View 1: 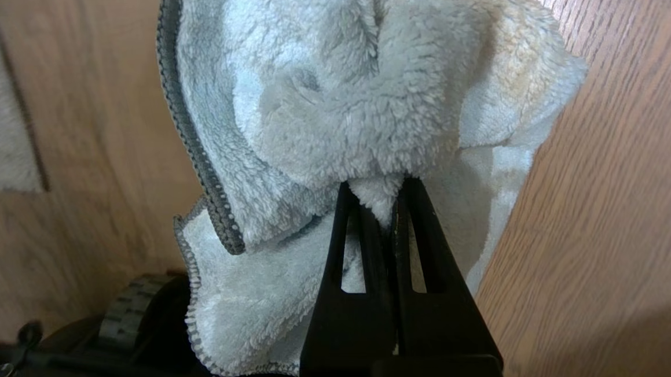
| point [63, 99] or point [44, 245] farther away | Point [44, 245] |
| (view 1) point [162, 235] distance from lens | 20.6 in |
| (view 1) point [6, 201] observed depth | 21.9 in |
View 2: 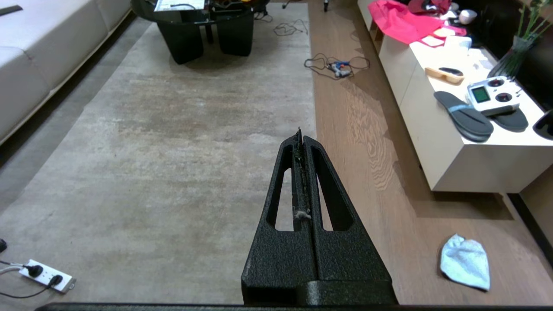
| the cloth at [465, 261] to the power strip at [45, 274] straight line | 63.2 in |
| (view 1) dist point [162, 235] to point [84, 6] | 11.4 in |
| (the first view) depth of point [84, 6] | 15.8 in |
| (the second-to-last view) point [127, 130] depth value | 18.1 in |
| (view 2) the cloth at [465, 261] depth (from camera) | 42.5 in |
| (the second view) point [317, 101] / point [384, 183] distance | 27.4 in |
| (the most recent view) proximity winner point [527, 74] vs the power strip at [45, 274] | The power strip at [45, 274] |
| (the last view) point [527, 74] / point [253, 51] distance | 66.0 in |
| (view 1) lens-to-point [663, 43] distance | 12.4 in |
